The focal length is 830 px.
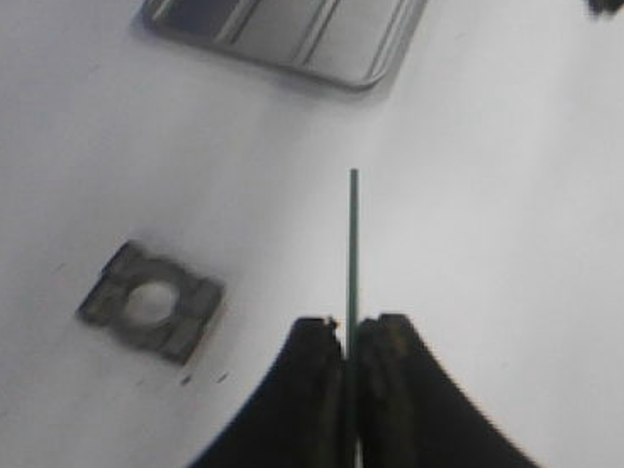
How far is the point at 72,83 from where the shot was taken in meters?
0.454

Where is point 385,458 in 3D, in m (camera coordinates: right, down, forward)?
(0.008, 0.025, 0.093)

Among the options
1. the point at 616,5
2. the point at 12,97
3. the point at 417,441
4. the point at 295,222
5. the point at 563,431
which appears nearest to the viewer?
the point at 417,441

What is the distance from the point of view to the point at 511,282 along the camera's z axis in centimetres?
39.6

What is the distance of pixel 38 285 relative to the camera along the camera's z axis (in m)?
0.384

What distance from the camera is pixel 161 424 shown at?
352mm

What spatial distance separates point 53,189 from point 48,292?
58 mm

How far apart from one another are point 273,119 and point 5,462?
0.210m

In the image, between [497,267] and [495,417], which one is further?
[497,267]

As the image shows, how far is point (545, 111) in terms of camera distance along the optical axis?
0.459m

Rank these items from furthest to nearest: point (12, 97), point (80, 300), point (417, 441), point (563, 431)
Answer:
point (12, 97) → point (80, 300) → point (563, 431) → point (417, 441)

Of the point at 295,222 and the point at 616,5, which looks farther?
the point at 295,222

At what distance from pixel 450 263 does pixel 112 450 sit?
0.172 meters

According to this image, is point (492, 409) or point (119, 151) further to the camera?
point (119, 151)

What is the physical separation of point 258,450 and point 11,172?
36.6 centimetres

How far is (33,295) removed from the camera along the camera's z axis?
381mm

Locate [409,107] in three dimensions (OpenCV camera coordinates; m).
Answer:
(0.054, -0.070, 0.457)

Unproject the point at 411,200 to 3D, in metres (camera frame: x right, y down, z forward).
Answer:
(0.051, -0.017, 0.421)

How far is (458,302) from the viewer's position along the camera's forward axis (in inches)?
15.32

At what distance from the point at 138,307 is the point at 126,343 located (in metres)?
0.019

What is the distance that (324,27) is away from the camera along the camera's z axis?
48.6 centimetres

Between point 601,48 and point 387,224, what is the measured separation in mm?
189

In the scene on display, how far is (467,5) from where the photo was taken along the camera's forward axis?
19.87 inches
